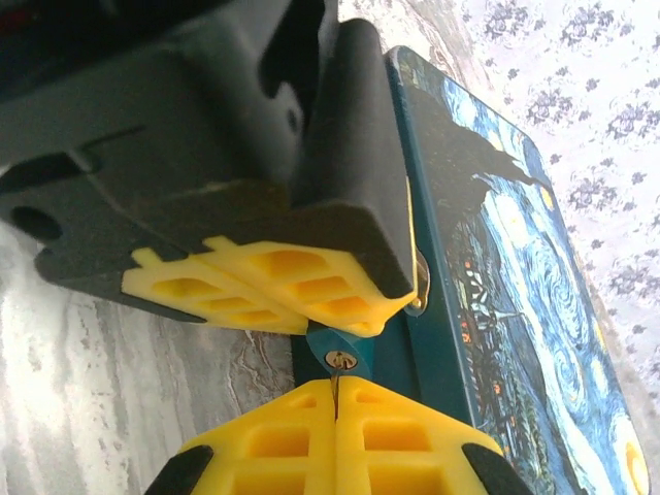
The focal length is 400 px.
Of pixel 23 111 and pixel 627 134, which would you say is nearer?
pixel 23 111

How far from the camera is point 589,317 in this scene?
0.18 meters

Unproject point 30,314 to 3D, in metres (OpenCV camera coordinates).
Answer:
(-0.081, 0.018, 0.107)

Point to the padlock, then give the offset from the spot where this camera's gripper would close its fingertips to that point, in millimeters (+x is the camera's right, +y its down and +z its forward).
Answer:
(336, 356), offset (0, -7, 13)

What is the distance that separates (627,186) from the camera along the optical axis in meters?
0.45

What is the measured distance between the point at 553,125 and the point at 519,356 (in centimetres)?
44.8

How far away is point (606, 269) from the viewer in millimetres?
489

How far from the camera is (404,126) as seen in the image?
4.97 inches

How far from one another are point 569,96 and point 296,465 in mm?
531

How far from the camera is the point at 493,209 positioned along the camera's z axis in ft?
0.49

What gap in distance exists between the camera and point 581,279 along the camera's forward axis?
0.19 m

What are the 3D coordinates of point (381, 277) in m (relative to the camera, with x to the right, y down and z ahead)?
(0.008, 0.005, 0.065)

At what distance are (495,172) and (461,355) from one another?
8.9 cm

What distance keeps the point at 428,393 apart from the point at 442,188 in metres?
0.06

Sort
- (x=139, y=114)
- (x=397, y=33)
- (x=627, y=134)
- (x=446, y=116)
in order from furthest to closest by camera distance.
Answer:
(x=627, y=134) → (x=397, y=33) → (x=446, y=116) → (x=139, y=114)

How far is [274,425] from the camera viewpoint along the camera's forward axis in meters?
0.07

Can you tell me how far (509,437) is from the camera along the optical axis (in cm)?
10.6

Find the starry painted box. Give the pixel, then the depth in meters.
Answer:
(504, 258), 0.141 meters

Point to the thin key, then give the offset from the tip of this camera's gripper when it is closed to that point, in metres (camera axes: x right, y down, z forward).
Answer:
(335, 384), offset (0.000, -0.006, -0.006)

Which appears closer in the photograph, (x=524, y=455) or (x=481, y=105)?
(x=524, y=455)
